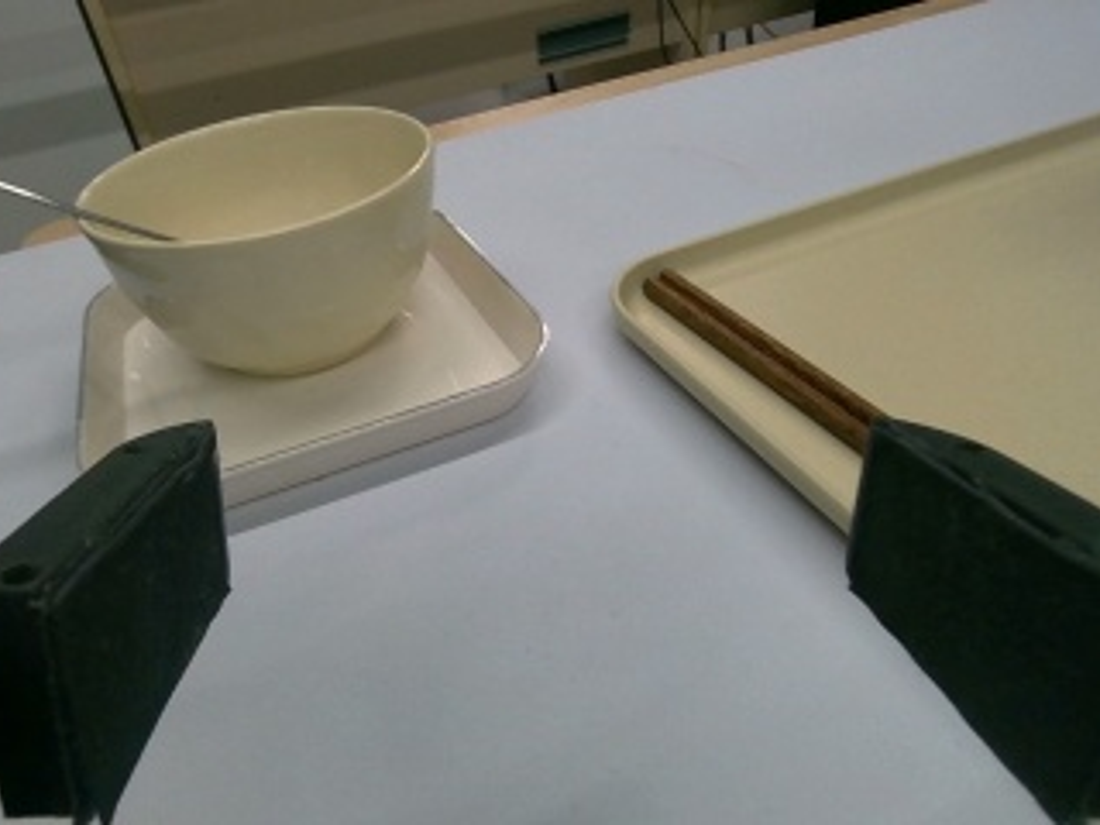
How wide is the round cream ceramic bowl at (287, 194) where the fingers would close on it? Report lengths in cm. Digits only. 10.0
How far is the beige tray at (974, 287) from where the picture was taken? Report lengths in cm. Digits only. 26.0
